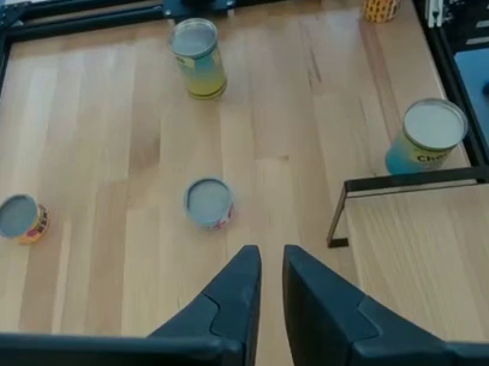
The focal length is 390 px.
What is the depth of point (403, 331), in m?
0.060
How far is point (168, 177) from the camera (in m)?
0.567
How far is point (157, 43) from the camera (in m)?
0.675
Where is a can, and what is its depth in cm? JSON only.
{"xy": [196, 34], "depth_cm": 53.8}
